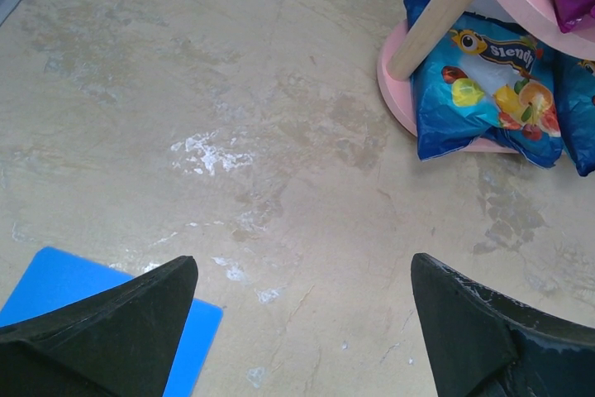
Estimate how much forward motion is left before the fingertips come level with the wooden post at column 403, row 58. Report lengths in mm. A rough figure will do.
Around 281 millimeters forward.
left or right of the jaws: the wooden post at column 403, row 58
Pretty sure it's right.
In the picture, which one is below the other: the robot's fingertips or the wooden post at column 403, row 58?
In the picture, the robot's fingertips are below the wooden post at column 403, row 58.
